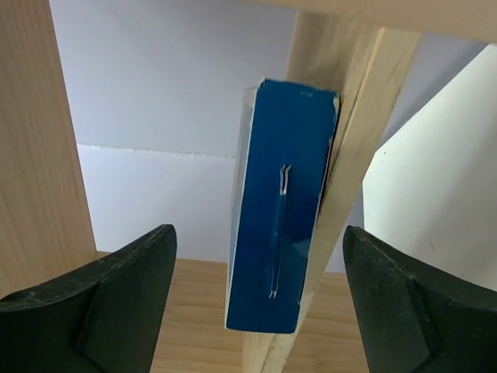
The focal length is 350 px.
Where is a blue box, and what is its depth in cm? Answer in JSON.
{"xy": [289, 125], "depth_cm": 13.4}
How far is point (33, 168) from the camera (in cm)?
28.3
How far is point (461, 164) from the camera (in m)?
0.38
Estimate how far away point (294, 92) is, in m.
0.13
